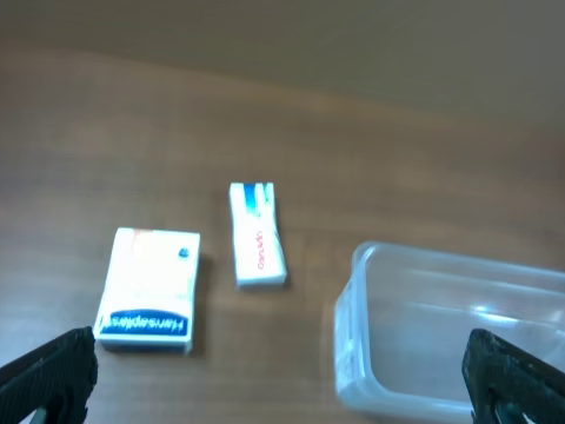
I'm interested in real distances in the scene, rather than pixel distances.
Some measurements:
line length the spot at pixel (303,191) to the spot at pixel (563,229) = 373 mm.
the spot at pixel (563,229) depth value = 531 mm.
the spot at pixel (339,139) depth from viewpoint = 562 mm.
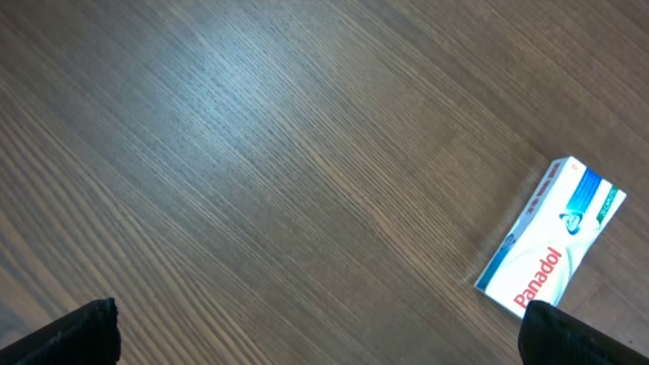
line length the spot at pixel (495,16) to the spot at pixel (366,258) = 225 mm.
the spot at pixel (21,68) depth value = 314 mm.
the spot at pixel (228,30) depth from viewpoint = 326 mm.
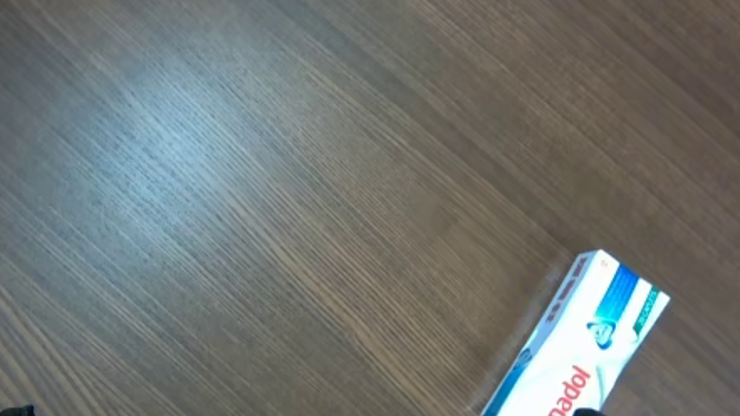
line length the spot at pixel (648,292) to the spot at pixel (351,327) = 174 mm.
the spot at pixel (724,265) depth value = 378 mm.
the spot at pixel (351,327) depth from viewpoint = 321 mm.
